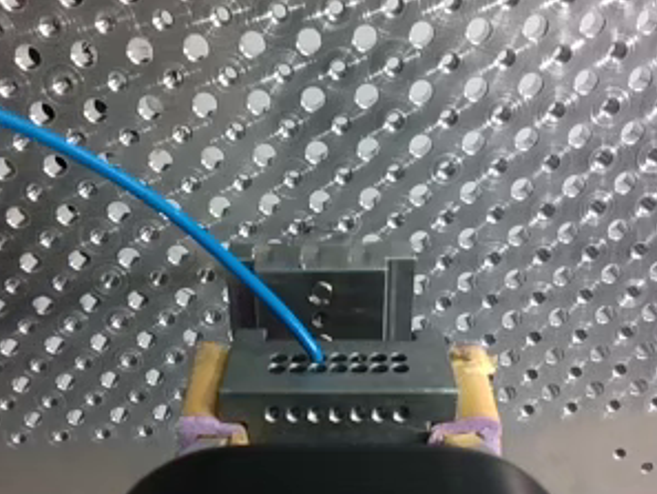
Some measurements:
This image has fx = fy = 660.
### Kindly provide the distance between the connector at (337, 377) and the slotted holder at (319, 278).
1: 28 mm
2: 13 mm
1: 28 mm

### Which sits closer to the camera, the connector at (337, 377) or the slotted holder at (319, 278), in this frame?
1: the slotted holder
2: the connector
2: the connector

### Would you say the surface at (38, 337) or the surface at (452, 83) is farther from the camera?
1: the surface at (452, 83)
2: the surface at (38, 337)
2: the surface at (38, 337)

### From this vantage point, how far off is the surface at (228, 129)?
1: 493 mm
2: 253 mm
2: 253 mm

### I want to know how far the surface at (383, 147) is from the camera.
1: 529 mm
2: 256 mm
2: 256 mm

